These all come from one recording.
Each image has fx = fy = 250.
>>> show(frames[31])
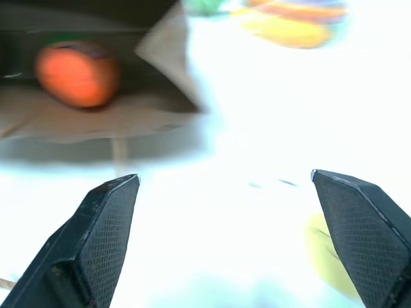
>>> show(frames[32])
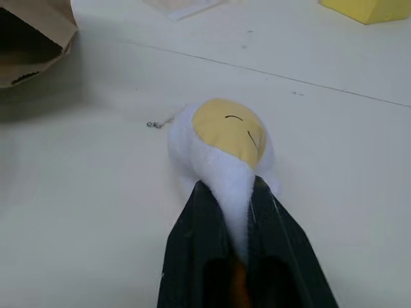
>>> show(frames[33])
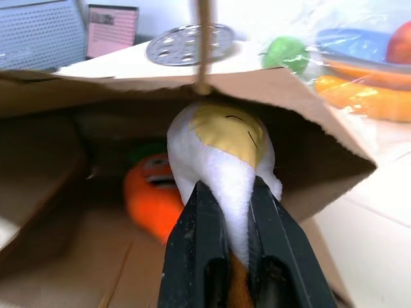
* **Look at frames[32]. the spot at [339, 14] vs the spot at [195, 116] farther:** the spot at [339, 14]
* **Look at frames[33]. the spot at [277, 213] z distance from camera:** 6.6 cm
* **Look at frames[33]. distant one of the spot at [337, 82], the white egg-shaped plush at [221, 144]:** the spot at [337, 82]
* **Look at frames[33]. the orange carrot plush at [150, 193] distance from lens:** 16.7 cm
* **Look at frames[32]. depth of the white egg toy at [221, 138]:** 8.2 cm
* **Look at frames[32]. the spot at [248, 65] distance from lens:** 24.0 cm
